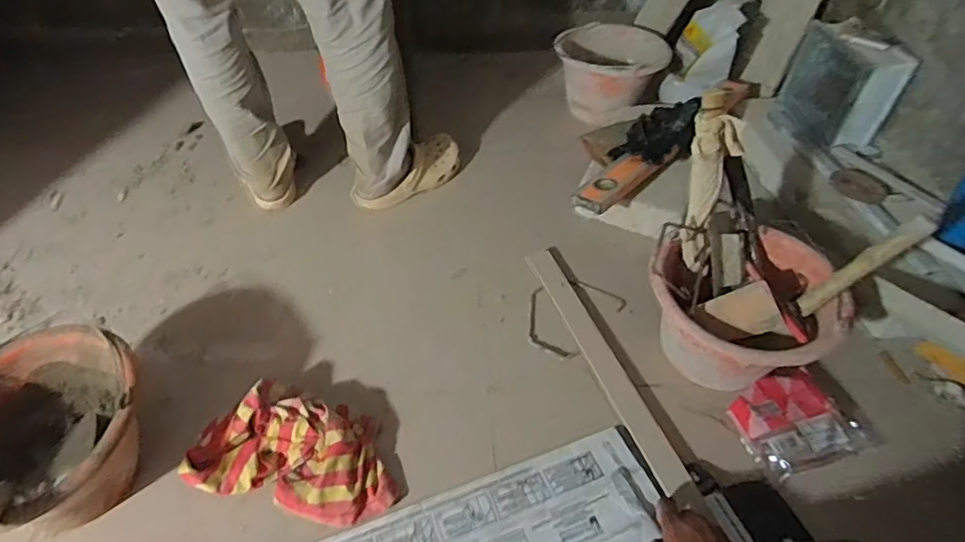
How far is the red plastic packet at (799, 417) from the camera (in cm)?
79.2
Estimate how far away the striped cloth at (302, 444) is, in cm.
76.0
